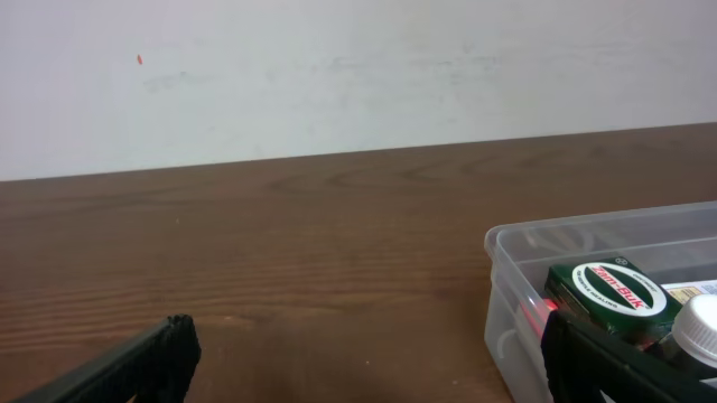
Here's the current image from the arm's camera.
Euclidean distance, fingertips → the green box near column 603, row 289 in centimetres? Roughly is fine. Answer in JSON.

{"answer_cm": 22}

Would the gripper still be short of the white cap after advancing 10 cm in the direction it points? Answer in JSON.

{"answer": false}

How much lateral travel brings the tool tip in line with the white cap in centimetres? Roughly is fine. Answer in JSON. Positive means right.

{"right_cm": 15}

